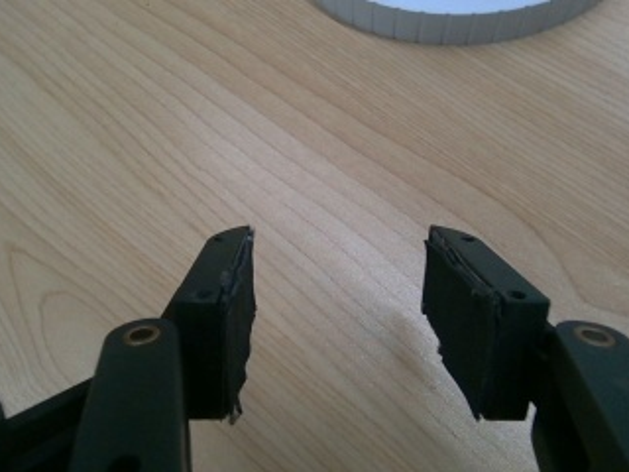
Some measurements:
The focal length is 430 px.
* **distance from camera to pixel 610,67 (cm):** 16.9
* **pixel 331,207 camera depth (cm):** 16.0
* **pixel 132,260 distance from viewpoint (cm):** 16.1
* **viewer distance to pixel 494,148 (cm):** 16.2
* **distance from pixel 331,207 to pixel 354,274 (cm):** 2.7
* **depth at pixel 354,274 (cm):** 15.0
